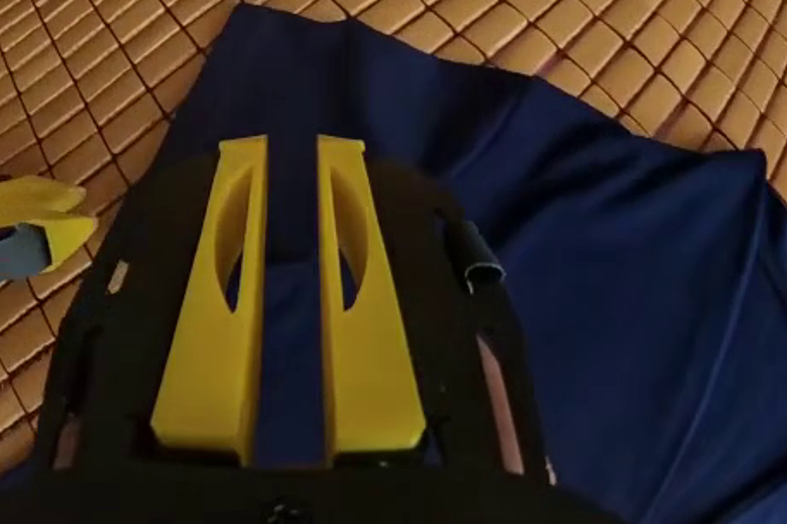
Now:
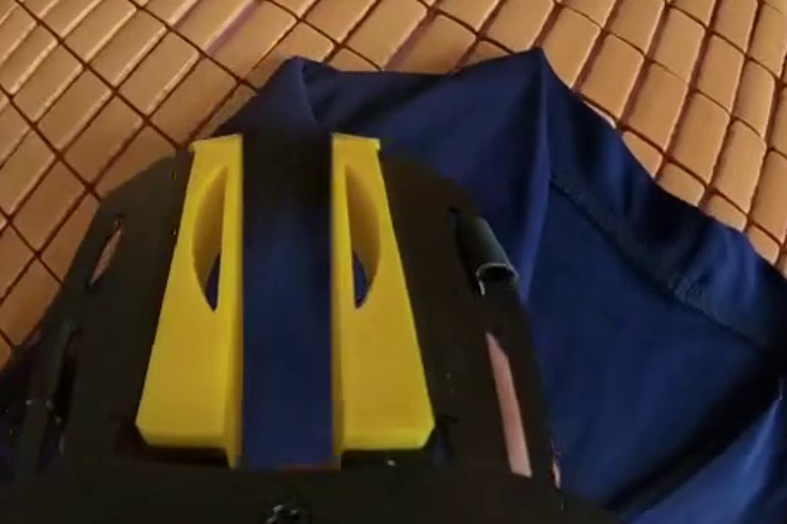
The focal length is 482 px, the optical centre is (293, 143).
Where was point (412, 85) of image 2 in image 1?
[682, 157]
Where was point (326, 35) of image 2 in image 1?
[610, 99]
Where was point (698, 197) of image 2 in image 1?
out of view
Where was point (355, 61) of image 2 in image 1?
[632, 126]
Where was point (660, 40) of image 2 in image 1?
out of view
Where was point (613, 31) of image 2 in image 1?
out of view
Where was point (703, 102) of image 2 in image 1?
out of view
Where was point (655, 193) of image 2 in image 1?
out of view
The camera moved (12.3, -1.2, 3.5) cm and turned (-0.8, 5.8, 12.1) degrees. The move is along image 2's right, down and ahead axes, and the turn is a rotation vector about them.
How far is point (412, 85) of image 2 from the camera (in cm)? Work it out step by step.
In image 1: (682, 157)
Lens distortion: too large to triangulate
Depth ≈ 17.3 cm
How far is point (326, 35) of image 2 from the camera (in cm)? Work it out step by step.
In image 1: (610, 99)
Lens distortion: too large to triangulate
Depth ≈ 20.6 cm
